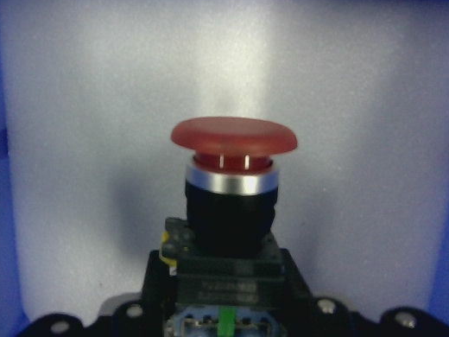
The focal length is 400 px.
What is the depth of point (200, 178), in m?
0.128
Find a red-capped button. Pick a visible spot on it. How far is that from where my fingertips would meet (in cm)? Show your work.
Where the fingertips would meet: at (218, 274), depth ≈ 16.0 cm
Red-capped button: at (236, 144), depth ≈ 12.2 cm
Forward = object depth − fingertip depth = 12.2 − 16.0 = -3.8 cm
Right of the fingertips ≈ 0.3 cm
Down from the fingertips ≈ -5.3 cm
Distance = √(forward² + right² + down²) = √((-3.8)² + 0.3² + (-5.3)²) = 6.5 cm
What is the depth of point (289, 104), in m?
0.152
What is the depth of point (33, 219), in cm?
16.4
